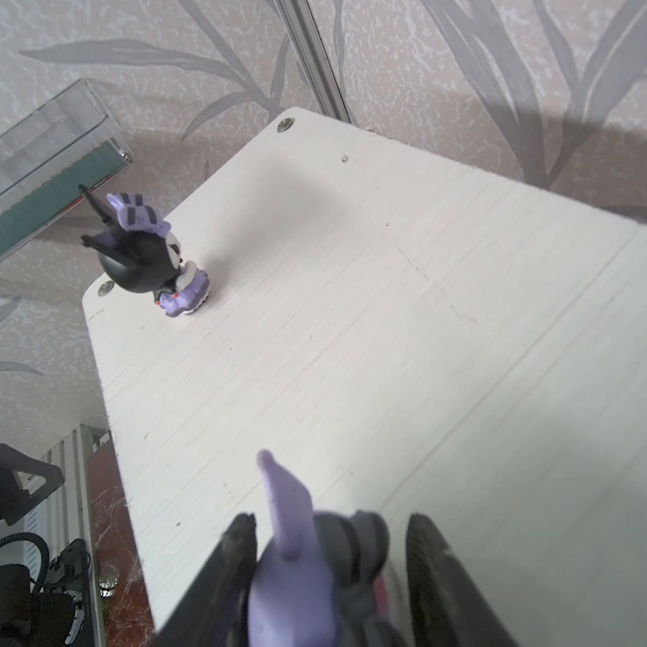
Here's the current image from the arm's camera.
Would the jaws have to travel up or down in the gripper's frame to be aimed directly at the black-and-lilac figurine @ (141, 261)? Up.
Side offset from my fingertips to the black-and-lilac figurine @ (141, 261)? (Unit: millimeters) Left 79mm.
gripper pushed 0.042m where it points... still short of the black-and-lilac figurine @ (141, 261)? Yes.
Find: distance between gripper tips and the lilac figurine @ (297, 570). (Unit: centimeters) About 2.0cm.
